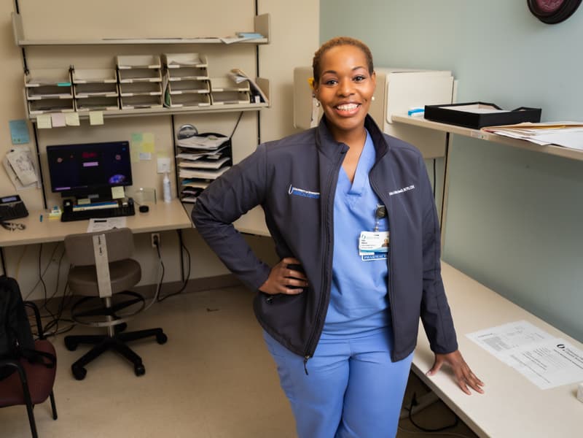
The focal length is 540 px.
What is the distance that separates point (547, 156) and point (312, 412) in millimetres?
1276

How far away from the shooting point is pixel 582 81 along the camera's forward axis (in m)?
1.81

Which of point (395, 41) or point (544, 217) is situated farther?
point (395, 41)

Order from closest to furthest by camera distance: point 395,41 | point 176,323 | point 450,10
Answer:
point 450,10, point 395,41, point 176,323

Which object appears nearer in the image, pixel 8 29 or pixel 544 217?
pixel 544 217

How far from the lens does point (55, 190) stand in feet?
11.0

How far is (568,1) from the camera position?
5.83 feet

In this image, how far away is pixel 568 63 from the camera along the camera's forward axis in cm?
185

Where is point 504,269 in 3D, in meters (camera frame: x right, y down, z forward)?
(0.91, 0.21, 2.29)

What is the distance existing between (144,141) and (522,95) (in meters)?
2.47

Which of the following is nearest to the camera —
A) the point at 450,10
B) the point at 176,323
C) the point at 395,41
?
the point at 450,10

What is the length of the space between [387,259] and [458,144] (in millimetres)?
1228

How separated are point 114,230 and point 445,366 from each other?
189 centimetres

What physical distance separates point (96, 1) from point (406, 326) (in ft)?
9.50

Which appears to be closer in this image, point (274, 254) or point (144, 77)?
point (144, 77)

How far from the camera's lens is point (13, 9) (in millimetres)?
3197

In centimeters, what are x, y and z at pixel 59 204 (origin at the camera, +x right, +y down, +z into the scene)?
(-155, -9, 358)

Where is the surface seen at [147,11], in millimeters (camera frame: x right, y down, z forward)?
(-922, -1328, 3434)

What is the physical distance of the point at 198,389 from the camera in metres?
2.90

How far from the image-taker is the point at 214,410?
2721mm

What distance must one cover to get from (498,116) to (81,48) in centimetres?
262

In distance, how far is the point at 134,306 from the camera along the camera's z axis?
386cm

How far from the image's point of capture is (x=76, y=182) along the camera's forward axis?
340 cm
